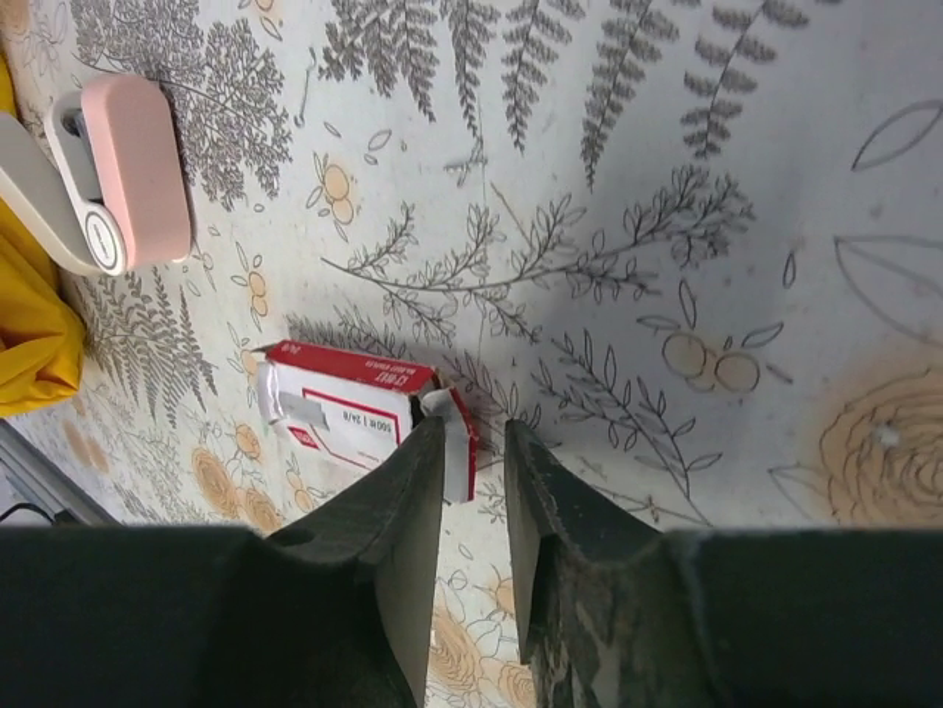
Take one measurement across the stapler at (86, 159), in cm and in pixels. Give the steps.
Real size ≈ 6.5 cm
Opposite edges: (73, 92), (108, 273)
Size in pixels = sqrt((108 - 73)^2 + (273 - 92)^2) = 184 px
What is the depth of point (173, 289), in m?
0.245
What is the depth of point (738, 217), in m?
0.102
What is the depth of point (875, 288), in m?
0.093
